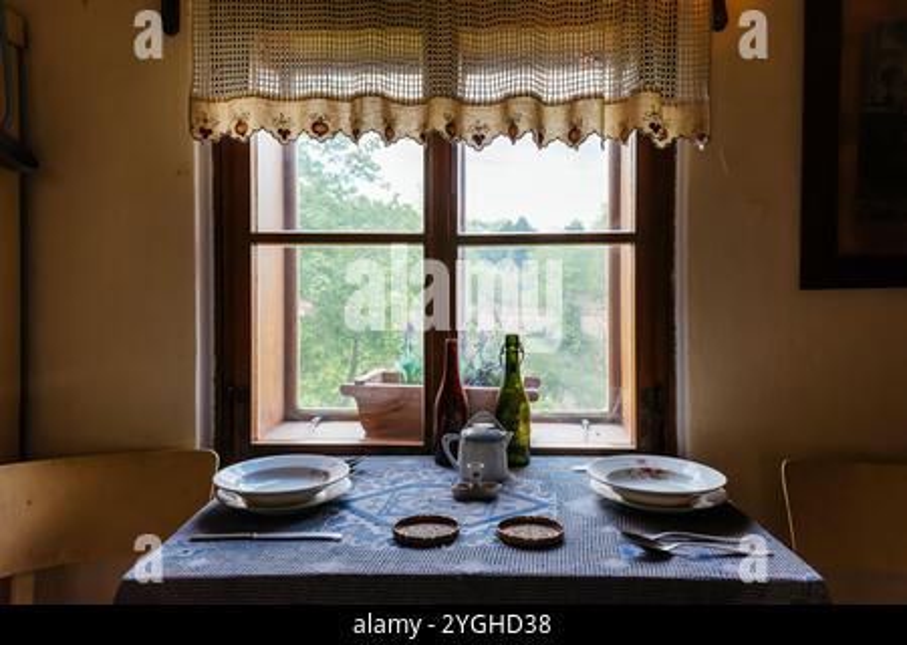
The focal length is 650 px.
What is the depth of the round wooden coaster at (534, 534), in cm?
103.3
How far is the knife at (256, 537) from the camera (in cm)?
102.1
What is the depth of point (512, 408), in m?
1.45
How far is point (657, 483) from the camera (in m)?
1.24
